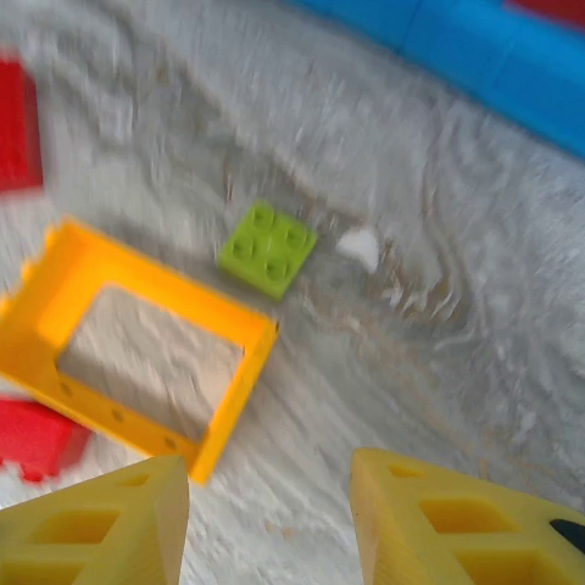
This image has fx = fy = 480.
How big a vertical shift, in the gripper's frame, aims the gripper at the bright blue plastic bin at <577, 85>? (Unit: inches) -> up: 2.6
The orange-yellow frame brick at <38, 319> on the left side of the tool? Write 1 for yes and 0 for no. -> 1
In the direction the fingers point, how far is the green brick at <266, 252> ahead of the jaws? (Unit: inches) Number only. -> 4.7
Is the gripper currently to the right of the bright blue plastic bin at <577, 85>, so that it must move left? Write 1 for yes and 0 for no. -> 0
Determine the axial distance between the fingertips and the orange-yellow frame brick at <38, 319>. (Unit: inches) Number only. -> 4.1
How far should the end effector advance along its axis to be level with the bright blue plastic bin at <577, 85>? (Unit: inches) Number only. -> 5.4
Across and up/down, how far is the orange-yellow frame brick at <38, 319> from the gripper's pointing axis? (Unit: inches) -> left: 3.7 and down: 0.9
